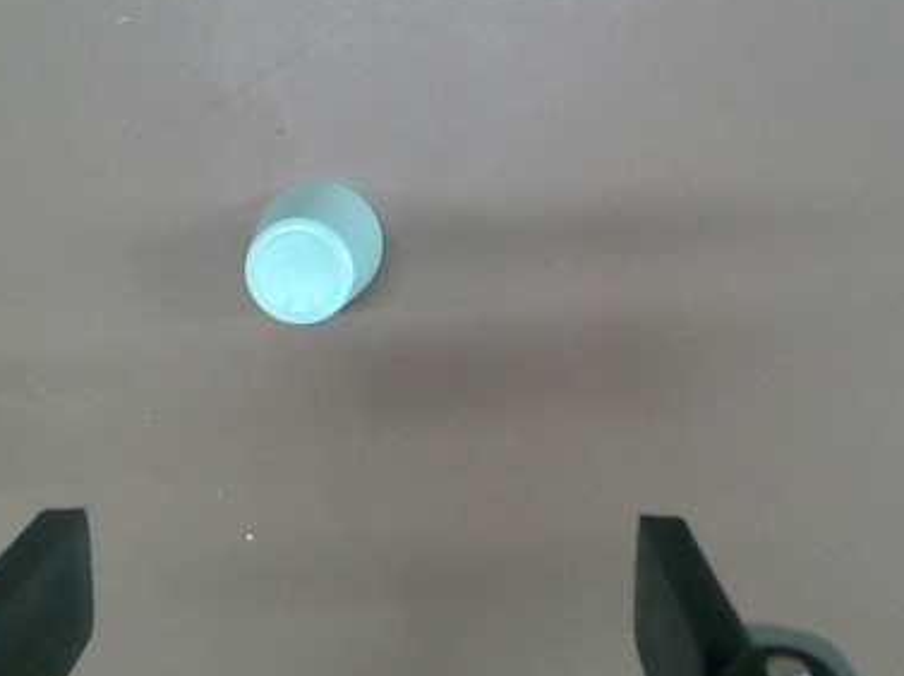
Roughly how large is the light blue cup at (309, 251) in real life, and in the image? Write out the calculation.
Actual size ~ 6.9 cm
Edges: (266, 207), (354, 296)
Apparent size = sqrt((354 - 266)**2 + (296 - 207)**2) = 125 px
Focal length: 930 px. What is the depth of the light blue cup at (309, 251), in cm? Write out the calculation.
Distance = focal length * actual size / apparent size = 930 * 6.9 / 125 = 51.3 cm
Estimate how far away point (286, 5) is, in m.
0.54
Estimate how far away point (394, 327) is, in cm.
56.5
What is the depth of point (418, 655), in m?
0.60
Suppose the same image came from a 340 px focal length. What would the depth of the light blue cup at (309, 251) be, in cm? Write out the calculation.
Distance = focal length * actual size / apparent size = 340 * 6.9 / 125 = 18.8 cm
